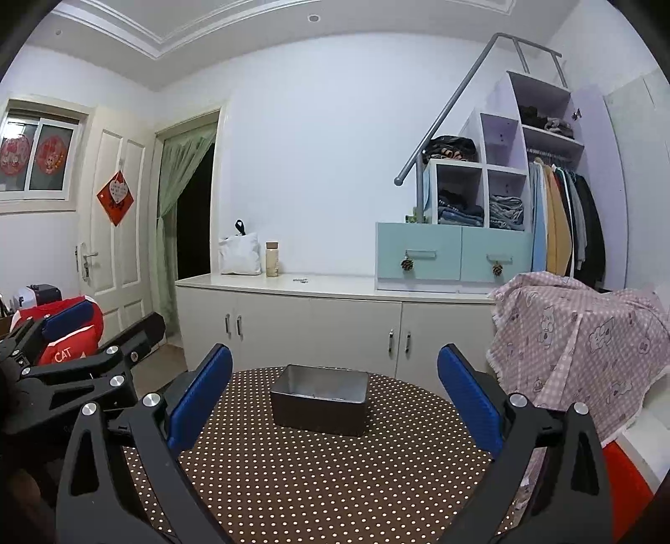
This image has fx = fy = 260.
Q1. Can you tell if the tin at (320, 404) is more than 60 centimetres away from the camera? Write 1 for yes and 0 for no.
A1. 0

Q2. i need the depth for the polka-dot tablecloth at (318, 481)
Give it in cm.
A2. Roughly 24.4 centimetres from the viewpoint.

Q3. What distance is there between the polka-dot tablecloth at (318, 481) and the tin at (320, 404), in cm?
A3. Estimated: 11.4 centimetres.

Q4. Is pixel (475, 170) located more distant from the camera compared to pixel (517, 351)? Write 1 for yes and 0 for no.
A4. 1

